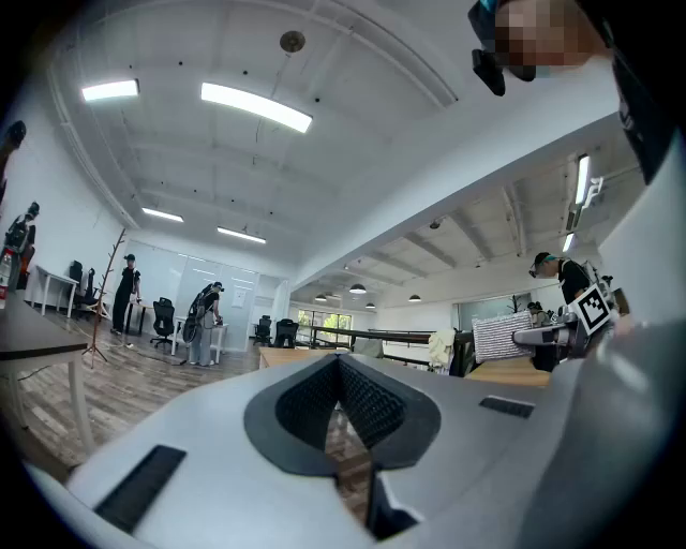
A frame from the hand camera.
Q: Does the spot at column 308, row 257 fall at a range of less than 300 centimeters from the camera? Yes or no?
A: no
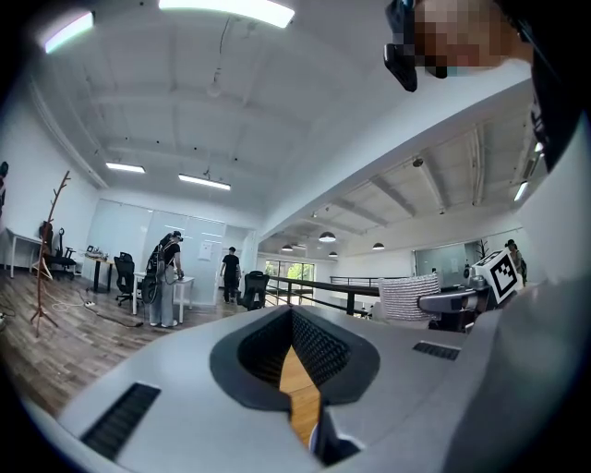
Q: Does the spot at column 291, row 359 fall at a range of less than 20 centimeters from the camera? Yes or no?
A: no
